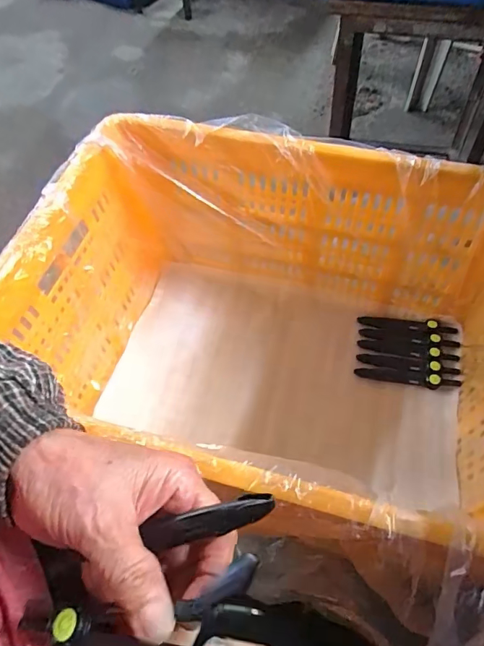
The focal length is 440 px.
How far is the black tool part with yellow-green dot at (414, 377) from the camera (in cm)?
57.3
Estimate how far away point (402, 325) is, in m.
0.609
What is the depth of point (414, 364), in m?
0.583
